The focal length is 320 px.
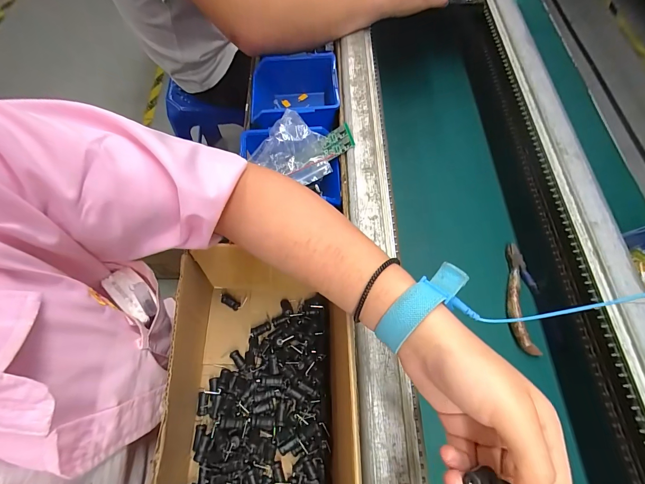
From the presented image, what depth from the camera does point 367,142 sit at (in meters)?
0.426

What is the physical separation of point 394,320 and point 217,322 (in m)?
0.232

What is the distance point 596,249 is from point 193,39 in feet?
2.629

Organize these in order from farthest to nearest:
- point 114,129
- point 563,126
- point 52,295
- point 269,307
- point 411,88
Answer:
point 411,88 → point 563,126 → point 269,307 → point 114,129 → point 52,295

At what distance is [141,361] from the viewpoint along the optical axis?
0.238 metres

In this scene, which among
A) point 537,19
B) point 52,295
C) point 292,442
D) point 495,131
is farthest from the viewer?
point 537,19

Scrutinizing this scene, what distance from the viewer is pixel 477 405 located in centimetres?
17.5

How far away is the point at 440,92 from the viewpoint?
2.060 feet

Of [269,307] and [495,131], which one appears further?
[495,131]

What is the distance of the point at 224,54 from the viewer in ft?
2.359

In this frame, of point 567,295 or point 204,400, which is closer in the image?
point 204,400

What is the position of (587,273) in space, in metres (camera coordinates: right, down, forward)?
(0.300, 0.036, 0.364)

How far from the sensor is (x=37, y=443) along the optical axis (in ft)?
0.452

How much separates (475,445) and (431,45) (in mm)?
622

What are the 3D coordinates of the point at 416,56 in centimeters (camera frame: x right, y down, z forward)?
(17.6, -34.8, 60.2)

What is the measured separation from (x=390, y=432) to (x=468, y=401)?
140 mm

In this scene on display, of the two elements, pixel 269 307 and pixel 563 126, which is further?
pixel 563 126

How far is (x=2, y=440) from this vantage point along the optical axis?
0.133m

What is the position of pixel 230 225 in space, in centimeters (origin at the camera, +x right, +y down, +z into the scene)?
(-7.3, -1.3, 25.4)

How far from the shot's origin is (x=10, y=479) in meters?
0.146

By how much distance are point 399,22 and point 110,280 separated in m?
0.573

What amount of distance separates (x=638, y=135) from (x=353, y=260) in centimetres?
162.4

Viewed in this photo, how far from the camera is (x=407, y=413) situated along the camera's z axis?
29.8cm
